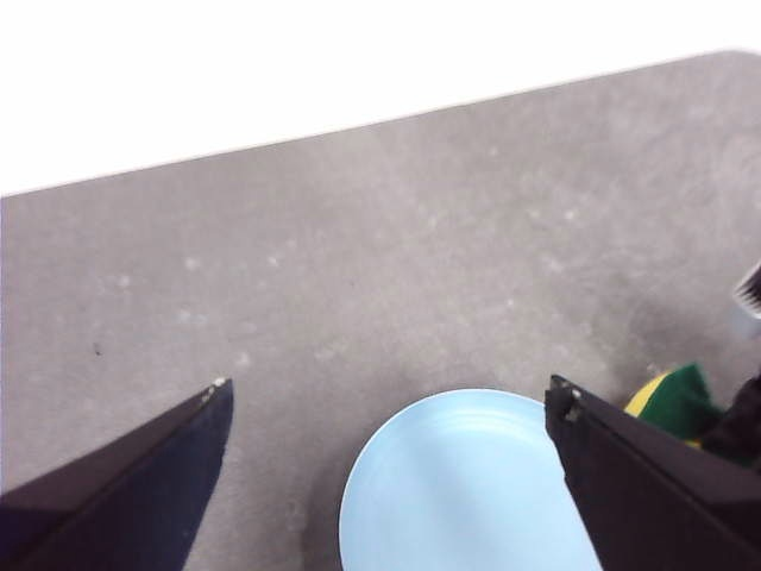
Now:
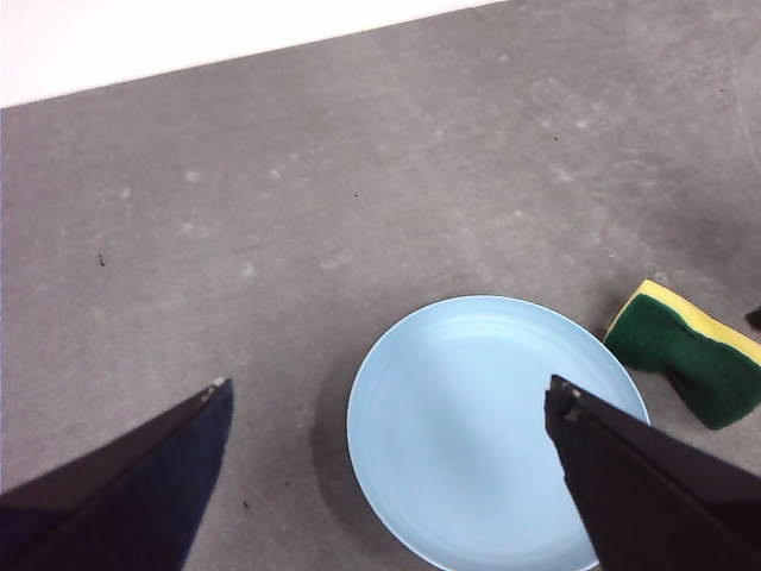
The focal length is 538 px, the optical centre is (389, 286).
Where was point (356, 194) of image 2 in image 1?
[352, 282]
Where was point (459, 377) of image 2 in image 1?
[455, 475]
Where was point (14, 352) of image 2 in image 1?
[3, 446]
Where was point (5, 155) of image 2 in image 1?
[8, 241]
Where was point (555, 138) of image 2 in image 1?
[545, 228]
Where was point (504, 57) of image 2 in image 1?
[494, 150]
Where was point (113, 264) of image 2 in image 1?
[109, 354]
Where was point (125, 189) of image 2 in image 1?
[125, 277]
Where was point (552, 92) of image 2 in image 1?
[540, 184]
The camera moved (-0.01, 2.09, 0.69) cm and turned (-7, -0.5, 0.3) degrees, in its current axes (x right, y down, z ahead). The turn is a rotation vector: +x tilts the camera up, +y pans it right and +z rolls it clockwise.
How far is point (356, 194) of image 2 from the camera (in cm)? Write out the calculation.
Match in image 1: (352, 282)
Lens distortion: small
Without the rotation = (352, 282) rotated by (7, 0.5, -0.3) degrees = (356, 216)
Disparity in y = 216 - 194 = 22 px
Pixels from centre = 216 - 286 = -70 px
Depth = (focal length · move down - pixels from centre · move ahead) / disparity = (538 · 2.09 - (-70) · 0.69) / 22 = (1124.42 - (-48.3)) / 22 = 1172.72 / 22 = 53.3 cm
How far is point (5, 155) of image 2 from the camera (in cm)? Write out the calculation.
Match in image 1: (8, 241)
Lens distortion: small
Without the rotation = (8, 241) rotated by (7, 0.5, -0.3) degrees = (8, 176)
Disparity in y = 176 - 155 = 21 px
Pixels from centre = 176 - 286 = -110 px
Depth = (focal length · move down - pixels from centre · move ahead) / disparity = (538 · 2.09 - (-110) · 0.69) / 21 = (1124.42 - (-75.9)) / 21 = 1200.32 / 21 = 57.2 cm
